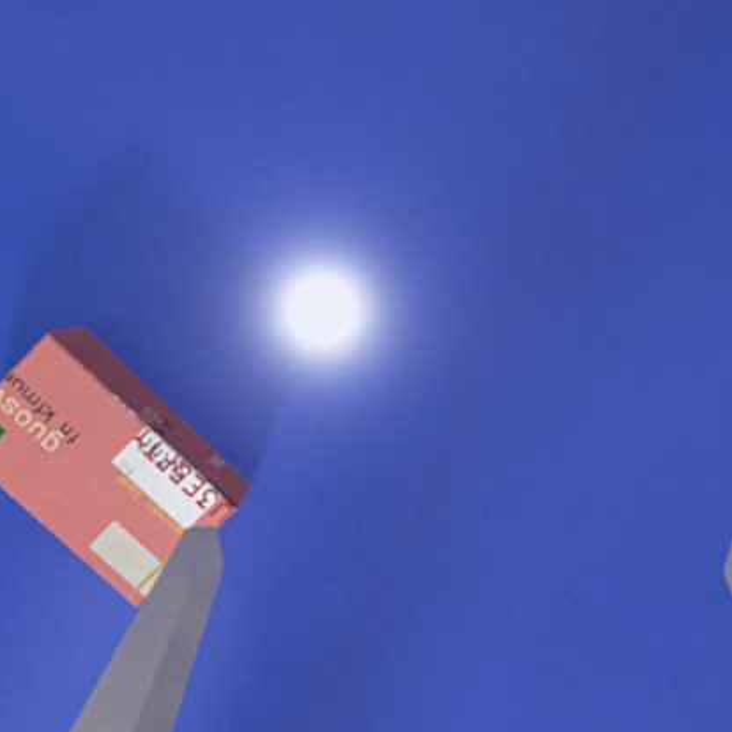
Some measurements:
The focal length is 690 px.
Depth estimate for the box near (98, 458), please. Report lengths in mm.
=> 235 mm, roughly.
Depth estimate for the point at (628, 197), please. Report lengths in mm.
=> 247 mm, roughly.
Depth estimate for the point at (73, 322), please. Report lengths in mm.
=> 258 mm, roughly.
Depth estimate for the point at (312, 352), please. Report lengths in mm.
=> 257 mm, roughly.
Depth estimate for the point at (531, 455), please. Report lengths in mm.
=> 261 mm, roughly.
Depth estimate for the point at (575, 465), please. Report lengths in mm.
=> 261 mm, roughly.
